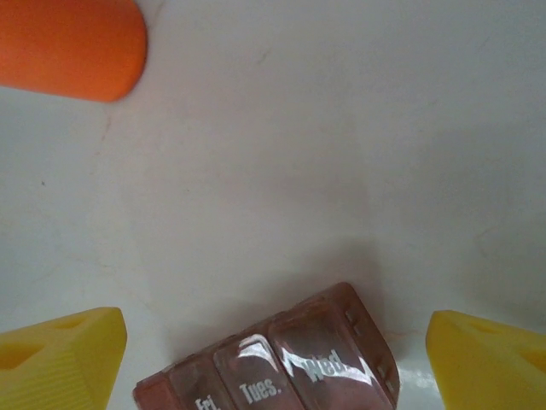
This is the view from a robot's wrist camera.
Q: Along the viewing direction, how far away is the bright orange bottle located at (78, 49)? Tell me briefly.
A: Looks like 128 millimetres.
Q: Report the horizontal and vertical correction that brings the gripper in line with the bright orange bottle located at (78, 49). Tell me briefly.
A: Shift 76 millimetres to the left and 68 millimetres up.
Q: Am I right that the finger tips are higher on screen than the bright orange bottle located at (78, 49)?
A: No.
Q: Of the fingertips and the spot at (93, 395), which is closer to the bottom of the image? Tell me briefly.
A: The spot at (93, 395) is nearer the bottom of the image than the fingertips.
